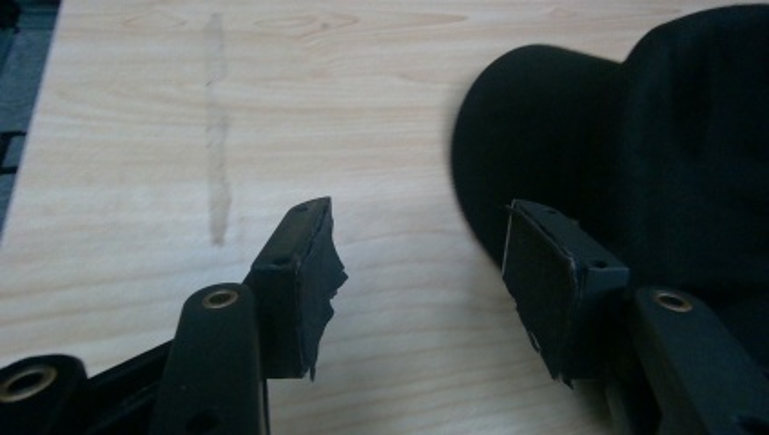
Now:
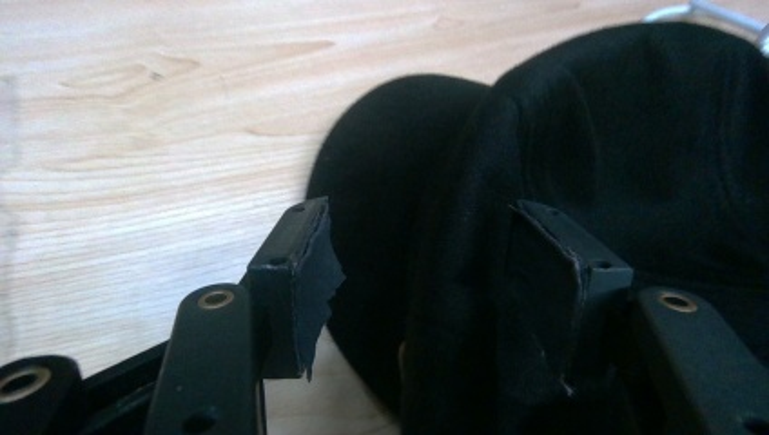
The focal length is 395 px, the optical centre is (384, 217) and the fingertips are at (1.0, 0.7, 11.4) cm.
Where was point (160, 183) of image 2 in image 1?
[332, 105]
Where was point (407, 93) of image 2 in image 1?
[535, 60]
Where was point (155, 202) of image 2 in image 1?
[329, 117]
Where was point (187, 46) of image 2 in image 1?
[349, 6]
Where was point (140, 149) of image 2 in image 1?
[316, 78]
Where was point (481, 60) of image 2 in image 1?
[593, 45]
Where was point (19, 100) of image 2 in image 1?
[223, 31]
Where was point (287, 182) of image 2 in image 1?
[434, 117]
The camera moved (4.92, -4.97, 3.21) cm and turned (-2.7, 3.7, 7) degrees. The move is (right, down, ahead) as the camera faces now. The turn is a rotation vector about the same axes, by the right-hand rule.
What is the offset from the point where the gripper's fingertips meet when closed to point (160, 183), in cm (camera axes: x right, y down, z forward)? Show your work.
Same point in image 1: (332, 105)
Lens distortion: small
Corrected for the turn = (332, 105) rotated by (2.7, -3.7, -7) degrees = (290, 92)
Shift in x = 290 - 160 = 130 px
Pixels from centre = 290 - 384 = -94 px
Depth = (focal length * move right - pixels from centre * move ahead) / shift = (395 * 4.92 - (-94) * 3.21) / 130 = (1943.4 - (-301.74)) / 130 = 2245.14 / 130 = 17.3 cm
Right of the camera = (x - centre x) * depth / focal length = (160 - 384) * 17.3 / 395 = -9.8 cm
Down from the camera = (y - centre y) * depth / focal length = (183 - 217) * 17.3 / 395 = -1.5 cm
Offset = (right, down, depth) - fingertips = (-9.8, -1.5, 17.3) - (1.0, 0.7, 11.4) = (-10.8, -2.2, 5.9) cm
Between the fingers? no
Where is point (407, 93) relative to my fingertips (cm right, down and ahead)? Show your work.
Same point in image 1: (535, 60)
Lens distortion: small
Corrected for the turn = (535, 60) rotated by (2.7, -3.7, -7) degrees = (488, 26)
Shift in x = 488 - 407 = 81 px
Pixels from centre = 488 - 384 = 104 px
Depth = (focal length * move right - pixels from centre * move ahead) / shift = (395 * 4.92 - 104 * 3.21) / 81 = (1943.4 - 333.84) / 81 = 1609.56 / 81 = 19.9 cm
Right of the camera = (x - centre x) * depth / focal length = (407 - 384) * 19.9 / 395 = 1.2 cm
Down from the camera = (y - centre y) * depth / focal length = (93 - 217) * 19.9 / 395 = -6.2 cm
Offset = (right, down, depth) - fingertips = (1.2, -6.2, 19.9) - (1.0, 0.7, 11.4) = (0.2, -6.9, 8.5) cm
Between the fingers? no
